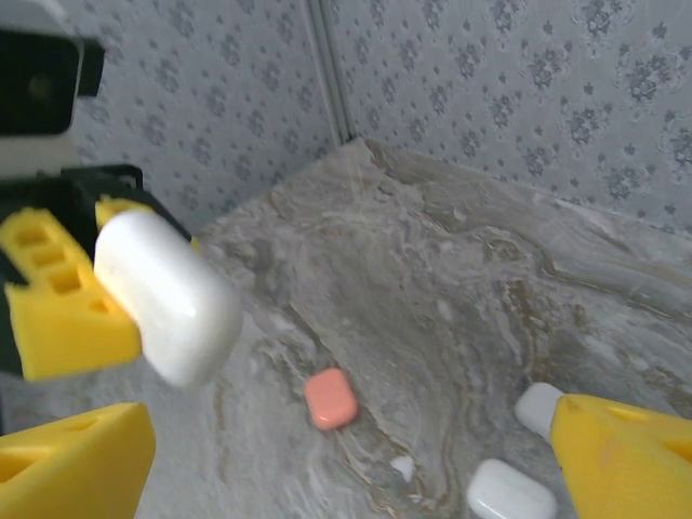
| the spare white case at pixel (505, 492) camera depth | 12.2 in. |
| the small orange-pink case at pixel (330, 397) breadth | 1.8 in. |
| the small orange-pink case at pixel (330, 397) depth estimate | 15.8 in. |
